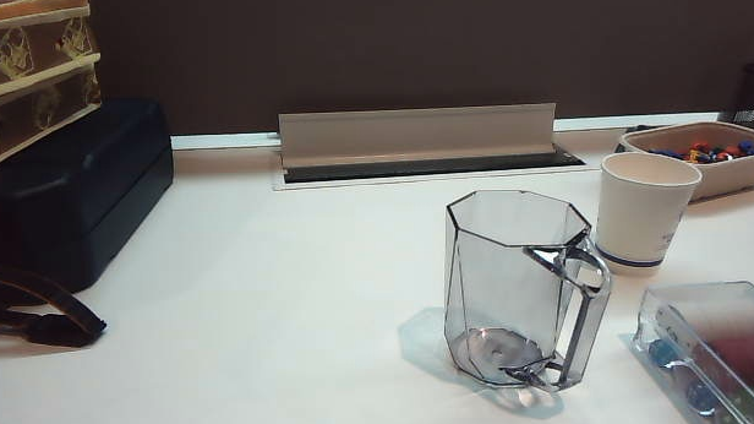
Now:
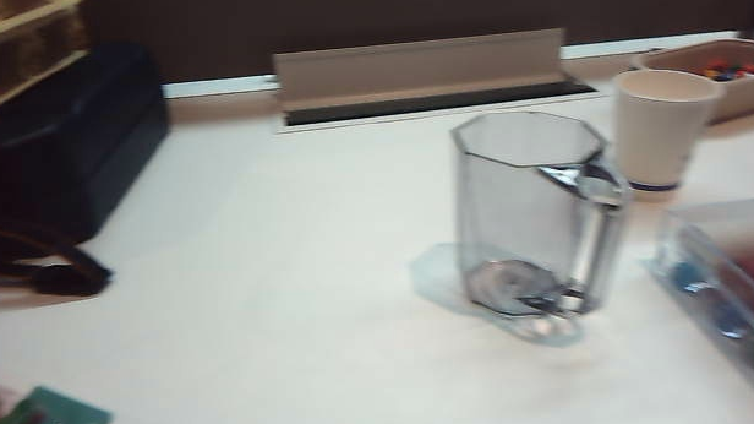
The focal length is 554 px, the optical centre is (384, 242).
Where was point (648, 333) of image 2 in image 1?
[627, 410]
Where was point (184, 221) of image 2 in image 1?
[180, 273]
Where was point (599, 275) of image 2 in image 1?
[579, 351]
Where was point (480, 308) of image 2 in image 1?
[465, 376]
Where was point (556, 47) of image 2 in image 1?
[549, 120]
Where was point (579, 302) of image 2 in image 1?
[560, 375]
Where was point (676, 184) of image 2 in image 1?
[658, 261]
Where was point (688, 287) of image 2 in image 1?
[664, 364]
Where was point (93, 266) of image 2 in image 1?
[88, 317]
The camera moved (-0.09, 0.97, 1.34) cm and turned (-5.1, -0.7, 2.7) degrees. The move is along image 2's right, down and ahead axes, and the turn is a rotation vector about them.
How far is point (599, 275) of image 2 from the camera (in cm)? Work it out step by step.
Match in image 1: (579, 351)
Lens distortion: small
With the camera's turn undone = (579, 351) rotated by (5.1, 0.7, -2.7) degrees = (588, 292)
Parallax in y = 292 − 275 = 17 px
Pixels from centre = 292 − 242 = 50 px
Depth = (focal length × move down − pixels from centre × move ahead) ÷ parallax = (554 × 0.97 − 50 × 1.34) ÷ 17 = (537.38 − 67) ÷ 17 = 470.38 ÷ 17 = 27.7 cm
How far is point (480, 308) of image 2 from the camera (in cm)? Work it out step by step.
Match in image 1: (465, 376)
Lens distortion: small
With the camera's turn undone = (465, 376) rotated by (5.1, 0.7, -2.7) degrees = (475, 321)
Parallax in y = 321 − 308 = 13 px
Pixels from centre = 321 − 242 = 79 px
Depth = (focal length × move down − pixels from centre × move ahead) ÷ parallax = (554 × 0.97 − 79 × 1.34) ÷ 13 = (537.38 − 105.86) ÷ 13 = 431.52 ÷ 13 = 33.2 cm
